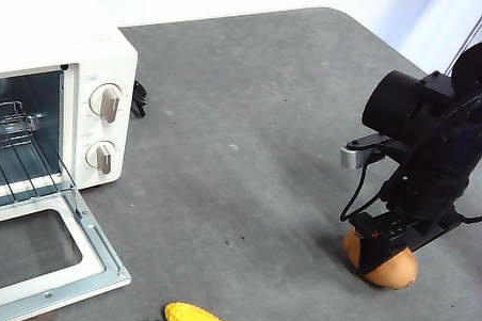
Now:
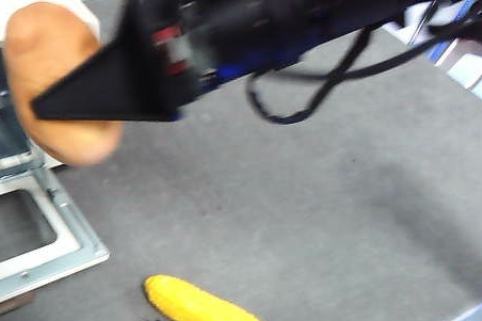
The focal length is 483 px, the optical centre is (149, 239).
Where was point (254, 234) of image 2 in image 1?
[276, 266]
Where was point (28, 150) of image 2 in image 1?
[59, 172]
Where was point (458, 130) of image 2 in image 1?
out of view
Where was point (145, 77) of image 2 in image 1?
moved
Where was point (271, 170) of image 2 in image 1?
[296, 202]
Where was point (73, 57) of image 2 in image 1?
moved
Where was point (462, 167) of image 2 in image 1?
out of view
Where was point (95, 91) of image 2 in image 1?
moved
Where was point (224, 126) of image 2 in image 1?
[251, 156]
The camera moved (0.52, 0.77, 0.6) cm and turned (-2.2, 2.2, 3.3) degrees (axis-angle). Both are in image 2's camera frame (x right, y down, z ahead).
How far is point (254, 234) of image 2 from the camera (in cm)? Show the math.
Match in image 1: (276, 266)
Lens distortion: small
Corrected for the turn = (276, 266) rotated by (2.2, -2.2, -3.3) degrees = (257, 241)
Shift in y = 241 - 234 = 7 px, too small to triangulate
Depth ≈ 59.9 cm
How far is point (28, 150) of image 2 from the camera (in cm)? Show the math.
Match in image 1: (59, 172)
Lens distortion: small
Corrected for the turn = (59, 172) rotated by (2.2, -2.2, -3.3) degrees = (35, 158)
Shift in y = 158 - 150 = 8 px, too small to triangulate
Depth ≈ 56.0 cm
